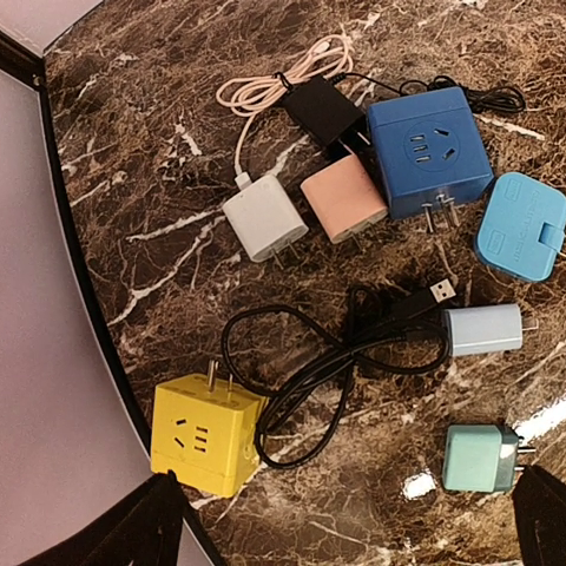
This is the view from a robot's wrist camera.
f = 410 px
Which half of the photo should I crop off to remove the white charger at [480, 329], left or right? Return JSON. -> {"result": "right"}
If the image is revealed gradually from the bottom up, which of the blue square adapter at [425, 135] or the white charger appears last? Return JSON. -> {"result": "the blue square adapter"}
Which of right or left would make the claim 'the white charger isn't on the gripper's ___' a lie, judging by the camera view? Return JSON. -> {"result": "right"}
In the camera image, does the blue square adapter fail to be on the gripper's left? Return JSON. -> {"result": "yes"}
